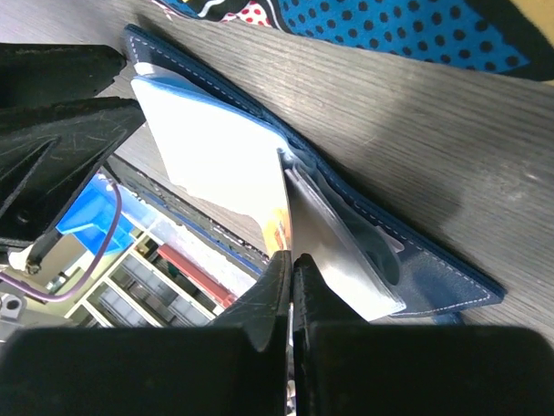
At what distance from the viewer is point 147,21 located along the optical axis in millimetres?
141

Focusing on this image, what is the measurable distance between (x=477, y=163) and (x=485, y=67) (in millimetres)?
28

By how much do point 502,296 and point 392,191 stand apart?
0.049m

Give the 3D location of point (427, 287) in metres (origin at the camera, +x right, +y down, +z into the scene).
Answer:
(0.054, 0.029, 0.138)

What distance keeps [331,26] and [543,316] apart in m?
0.109

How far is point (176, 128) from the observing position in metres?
0.165

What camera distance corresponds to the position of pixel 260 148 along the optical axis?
14.4 centimetres

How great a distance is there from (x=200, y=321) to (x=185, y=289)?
0.390 meters

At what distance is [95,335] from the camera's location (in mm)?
34

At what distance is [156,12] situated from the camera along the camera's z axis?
0.132 metres

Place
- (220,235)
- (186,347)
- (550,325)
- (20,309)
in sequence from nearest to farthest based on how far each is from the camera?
(186,347)
(550,325)
(220,235)
(20,309)

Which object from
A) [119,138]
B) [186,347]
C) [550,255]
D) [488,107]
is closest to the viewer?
[186,347]

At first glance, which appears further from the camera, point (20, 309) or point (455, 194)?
point (20, 309)

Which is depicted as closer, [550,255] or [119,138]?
[550,255]

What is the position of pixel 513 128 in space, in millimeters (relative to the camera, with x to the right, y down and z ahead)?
(46, -16, 74)

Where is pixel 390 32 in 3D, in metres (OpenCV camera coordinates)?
(0.022, -0.034, 0.074)

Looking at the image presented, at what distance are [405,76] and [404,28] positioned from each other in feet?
0.044

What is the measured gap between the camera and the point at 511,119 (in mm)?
73

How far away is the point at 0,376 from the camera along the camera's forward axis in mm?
33

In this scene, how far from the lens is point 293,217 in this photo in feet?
0.474

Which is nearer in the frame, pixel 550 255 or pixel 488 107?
pixel 488 107

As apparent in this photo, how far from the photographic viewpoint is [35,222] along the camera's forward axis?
181 millimetres

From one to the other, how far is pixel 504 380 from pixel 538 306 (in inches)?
4.28
